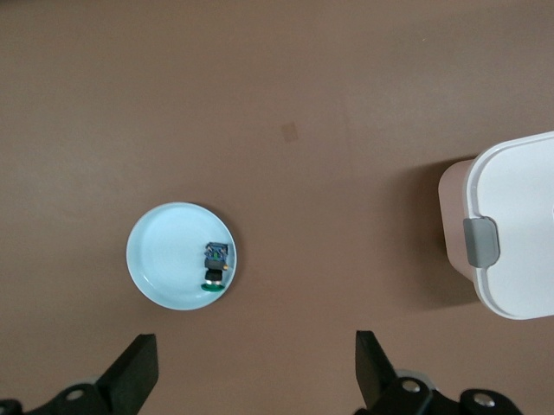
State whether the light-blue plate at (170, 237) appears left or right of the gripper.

From what I can see, left.

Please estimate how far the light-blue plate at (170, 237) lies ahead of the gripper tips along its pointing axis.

Around 40.9 centimeters forward.

